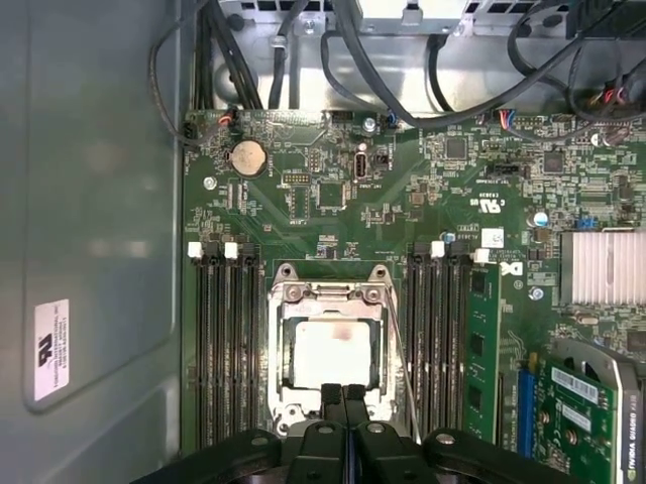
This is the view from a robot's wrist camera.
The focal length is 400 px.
Comparing the spot at column 85, row 392 with the pale silvery square cpu located at column 328, row 352, the nearer to the camera is the spot at column 85, row 392.
Comparing the spot at column 558, row 381 with the spot at column 259, row 105, the nearer to the camera is the spot at column 558, row 381.
Comparing the spot at column 105, row 464 with the thin silvery metal cpu cover located at column 328, row 294, the nearer to the camera is the spot at column 105, row 464.
Comparing the spot at column 128, row 431 with the spot at column 538, row 18, the nearer to the camera is the spot at column 128, row 431.
